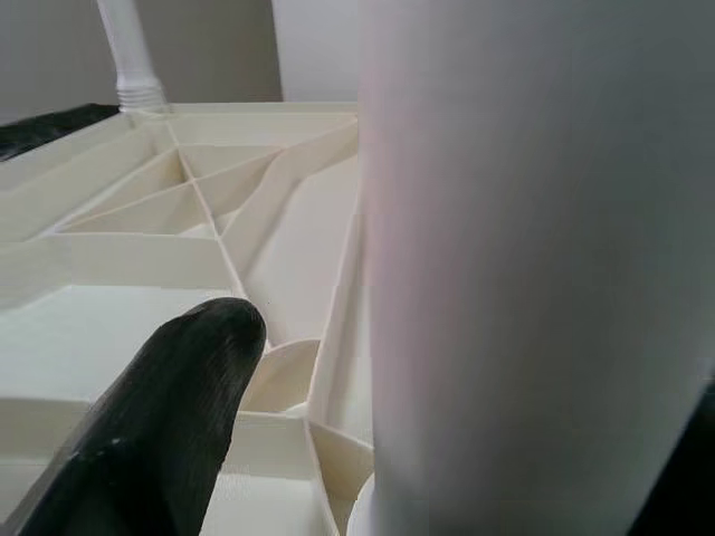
The distance between the camera and pixel column 123, row 107 comes out to 457 millimeters.
The distance between the lens and pixel column 98, row 150 is 358 millimeters.
The estimated depth of pixel column 198, row 162 from the camera is 367 millimeters.
